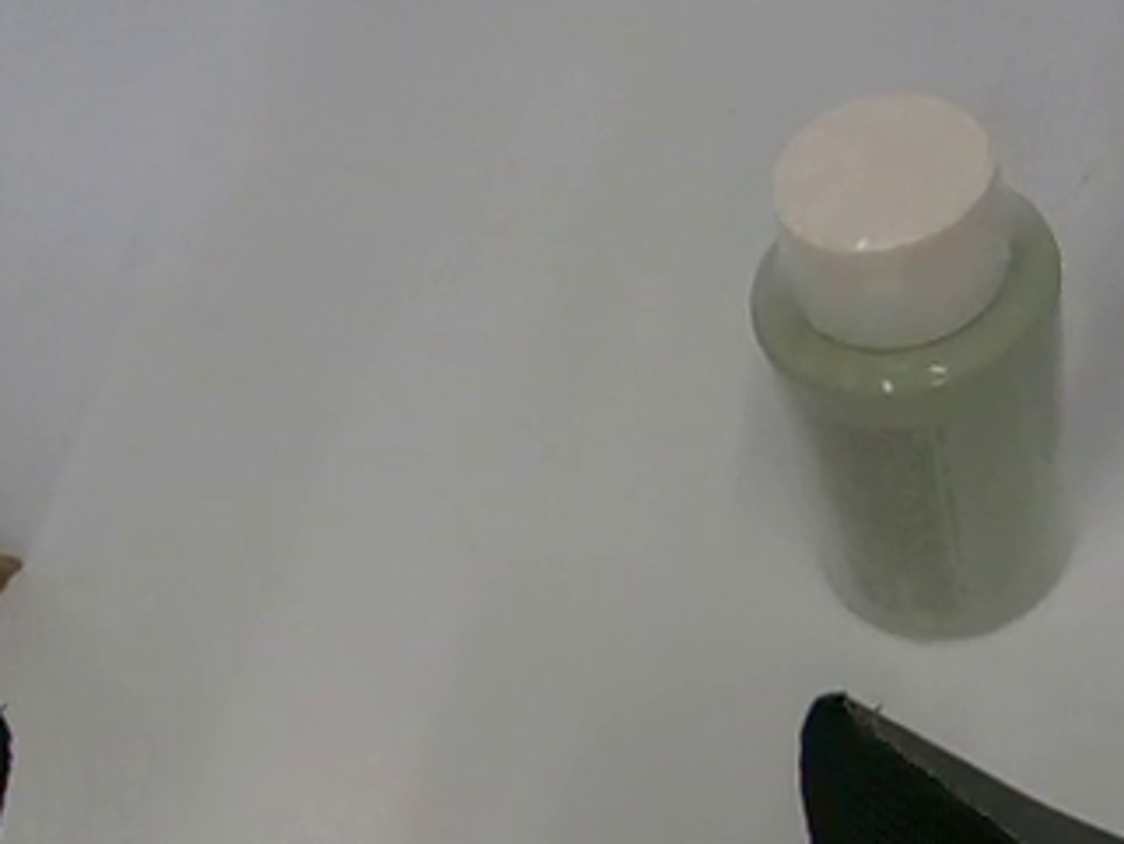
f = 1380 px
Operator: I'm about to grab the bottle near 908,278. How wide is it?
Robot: 0.062 m
